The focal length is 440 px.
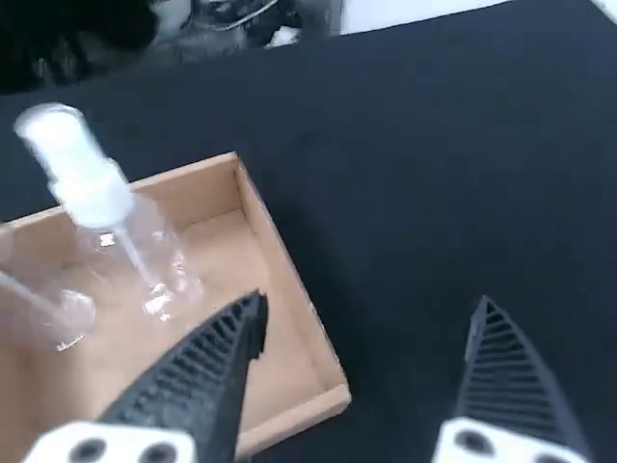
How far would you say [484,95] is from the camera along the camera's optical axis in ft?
1.05

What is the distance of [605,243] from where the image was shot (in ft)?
0.89

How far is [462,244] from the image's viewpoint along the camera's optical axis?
27.4 cm

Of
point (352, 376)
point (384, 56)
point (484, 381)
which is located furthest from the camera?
point (384, 56)

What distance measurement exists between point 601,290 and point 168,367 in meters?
0.26

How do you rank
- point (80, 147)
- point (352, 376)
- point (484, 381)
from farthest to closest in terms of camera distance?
point (352, 376) → point (80, 147) → point (484, 381)

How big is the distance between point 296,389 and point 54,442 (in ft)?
0.59

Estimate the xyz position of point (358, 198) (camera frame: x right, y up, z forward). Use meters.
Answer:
(0.037, 0.019, 0.292)

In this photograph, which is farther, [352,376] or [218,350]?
[352,376]

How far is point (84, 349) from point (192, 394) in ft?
0.65

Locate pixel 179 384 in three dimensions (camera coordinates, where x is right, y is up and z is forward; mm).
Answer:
(-25, -32, 90)

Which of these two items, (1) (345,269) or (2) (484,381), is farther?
(1) (345,269)

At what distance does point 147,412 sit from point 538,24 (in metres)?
0.40

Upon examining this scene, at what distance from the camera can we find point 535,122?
0.31 metres

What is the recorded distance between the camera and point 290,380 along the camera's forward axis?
0.24 m

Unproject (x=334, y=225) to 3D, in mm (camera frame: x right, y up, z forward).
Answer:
(20, 1, 283)

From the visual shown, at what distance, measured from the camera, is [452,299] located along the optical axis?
0.26m

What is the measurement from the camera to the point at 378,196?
0.29 metres

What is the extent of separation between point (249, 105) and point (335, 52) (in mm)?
83

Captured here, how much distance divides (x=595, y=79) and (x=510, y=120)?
79mm

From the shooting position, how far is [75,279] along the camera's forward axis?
0.27 metres

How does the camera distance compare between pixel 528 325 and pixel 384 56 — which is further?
pixel 384 56

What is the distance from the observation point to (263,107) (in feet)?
1.07
